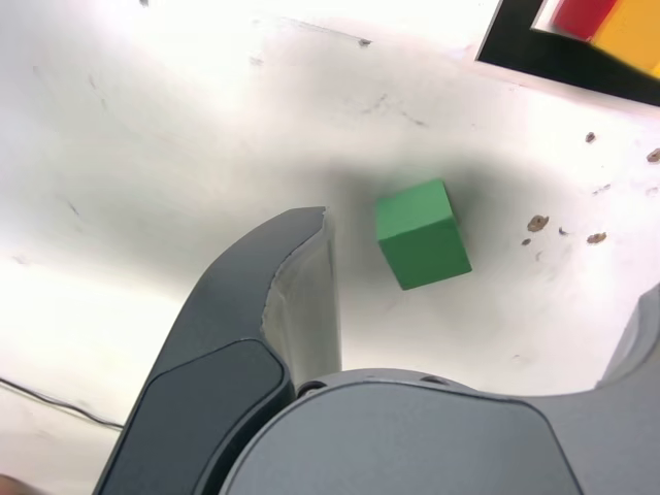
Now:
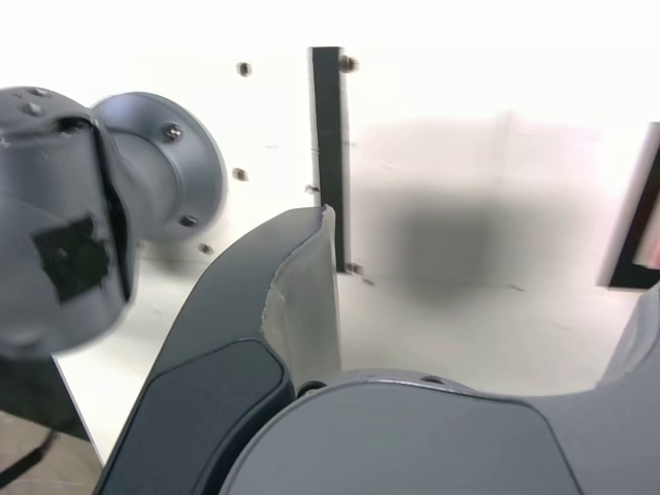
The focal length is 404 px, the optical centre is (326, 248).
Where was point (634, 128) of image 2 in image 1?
out of view
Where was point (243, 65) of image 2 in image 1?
out of view
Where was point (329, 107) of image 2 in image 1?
out of view
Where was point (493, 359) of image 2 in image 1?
[330, 168]
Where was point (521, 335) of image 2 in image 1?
[369, 132]
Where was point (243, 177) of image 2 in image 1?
out of view
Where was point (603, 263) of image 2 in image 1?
[495, 17]
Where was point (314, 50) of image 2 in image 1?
out of view
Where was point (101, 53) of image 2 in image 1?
out of view
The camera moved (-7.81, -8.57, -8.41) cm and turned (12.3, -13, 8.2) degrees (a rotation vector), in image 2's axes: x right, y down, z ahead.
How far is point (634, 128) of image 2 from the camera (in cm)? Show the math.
Same point in image 1: out of view, so can't triangulate
Depth: about 21.9 cm
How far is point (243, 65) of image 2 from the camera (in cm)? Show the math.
Same point in image 1: out of view, so can't triangulate
Depth: about 24.0 cm
